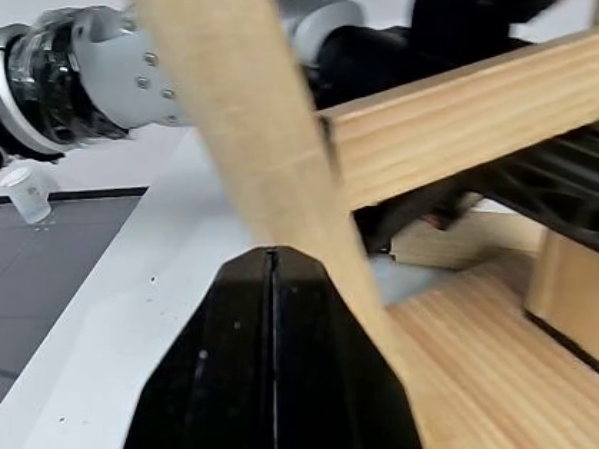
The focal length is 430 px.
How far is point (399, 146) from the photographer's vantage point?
115mm

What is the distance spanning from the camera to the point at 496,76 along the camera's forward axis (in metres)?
0.12

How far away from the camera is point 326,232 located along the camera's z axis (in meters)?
0.12

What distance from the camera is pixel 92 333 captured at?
0.25 metres

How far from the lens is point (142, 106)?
0.23 m

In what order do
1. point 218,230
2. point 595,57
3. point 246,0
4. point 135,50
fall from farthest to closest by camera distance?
point 218,230 > point 135,50 > point 595,57 > point 246,0

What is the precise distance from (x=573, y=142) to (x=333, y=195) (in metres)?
0.08

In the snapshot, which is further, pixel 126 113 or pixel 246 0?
pixel 126 113

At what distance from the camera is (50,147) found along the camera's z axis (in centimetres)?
26.0

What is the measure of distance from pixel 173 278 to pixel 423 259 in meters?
0.16

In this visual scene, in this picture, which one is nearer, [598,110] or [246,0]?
[246,0]

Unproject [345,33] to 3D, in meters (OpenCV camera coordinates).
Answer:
(0.020, -0.082, 0.190)

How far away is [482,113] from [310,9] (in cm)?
11.2

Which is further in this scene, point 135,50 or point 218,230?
point 218,230

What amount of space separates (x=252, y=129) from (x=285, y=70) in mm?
15

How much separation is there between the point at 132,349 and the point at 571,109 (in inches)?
8.98

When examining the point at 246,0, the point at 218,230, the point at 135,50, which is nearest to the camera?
the point at 246,0

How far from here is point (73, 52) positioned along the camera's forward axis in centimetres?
22.7

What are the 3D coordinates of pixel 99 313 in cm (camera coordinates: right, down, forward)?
(-12.5, 5.6, 26.6)

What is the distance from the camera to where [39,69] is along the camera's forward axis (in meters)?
0.23

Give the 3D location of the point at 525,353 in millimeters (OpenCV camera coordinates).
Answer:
(104, 60, 202)

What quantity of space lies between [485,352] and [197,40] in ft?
0.61

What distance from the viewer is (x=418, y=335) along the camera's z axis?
21.8 cm
